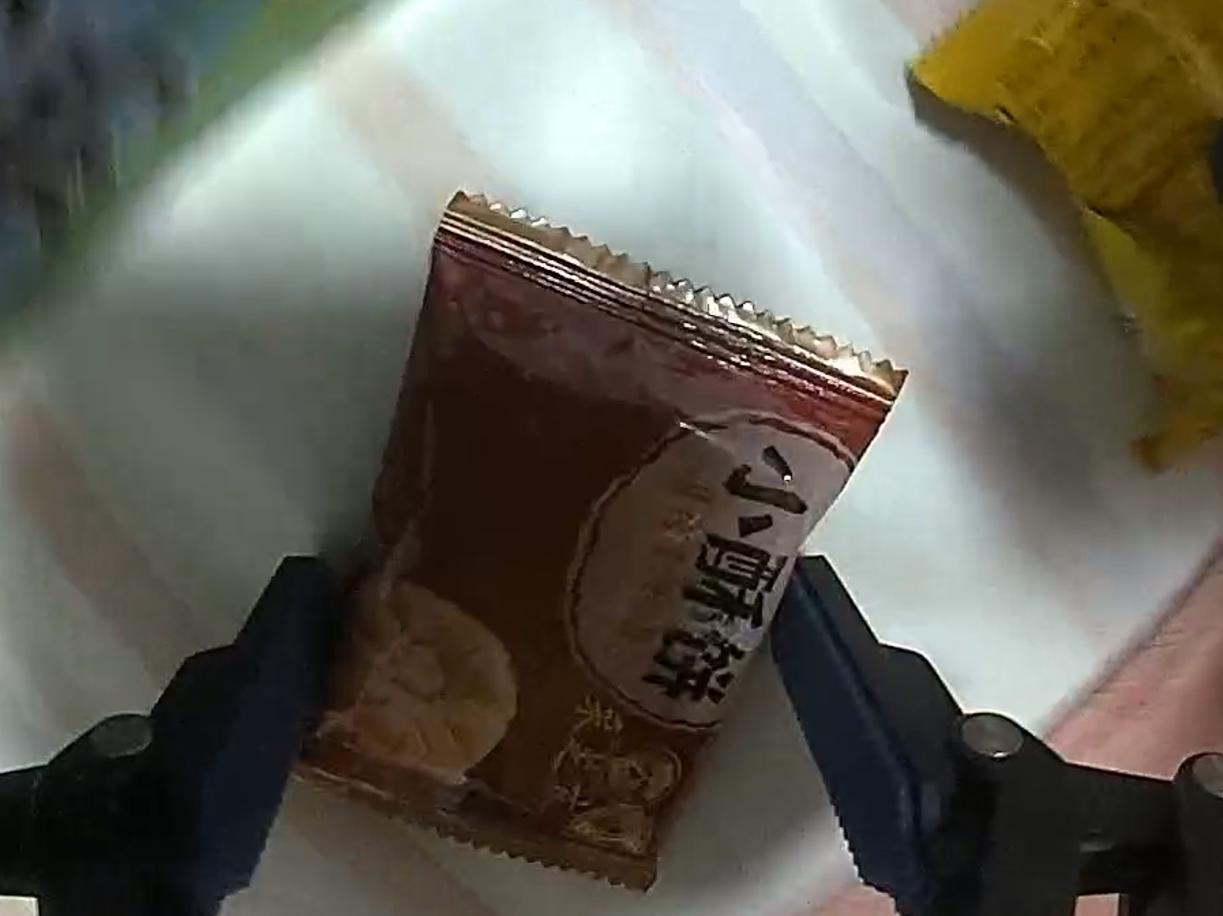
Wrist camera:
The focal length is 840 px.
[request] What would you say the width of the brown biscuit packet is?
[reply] 5.4 cm.
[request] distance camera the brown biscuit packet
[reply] 9.9 cm.
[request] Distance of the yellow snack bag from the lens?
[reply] 10.3 cm.
